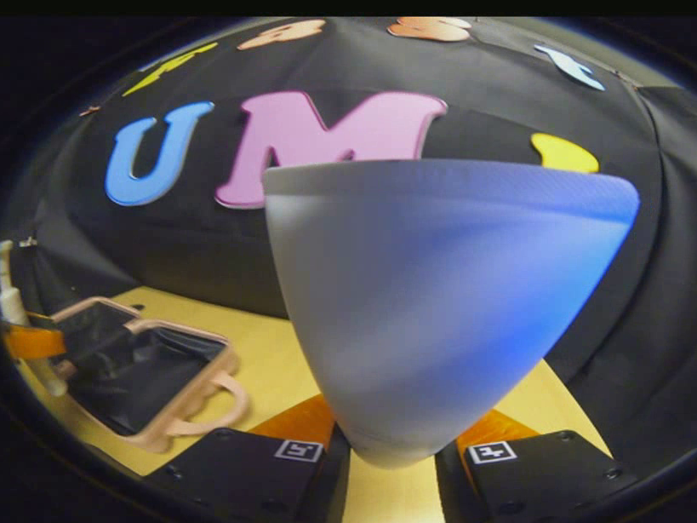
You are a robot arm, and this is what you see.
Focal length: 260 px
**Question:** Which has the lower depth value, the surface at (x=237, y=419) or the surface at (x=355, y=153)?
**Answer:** surface at (x=237, y=419)

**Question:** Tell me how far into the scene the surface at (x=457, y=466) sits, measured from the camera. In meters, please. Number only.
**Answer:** 0.053

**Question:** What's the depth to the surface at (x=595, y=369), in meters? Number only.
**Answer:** 0.396

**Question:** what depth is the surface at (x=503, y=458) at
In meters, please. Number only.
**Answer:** 0.044

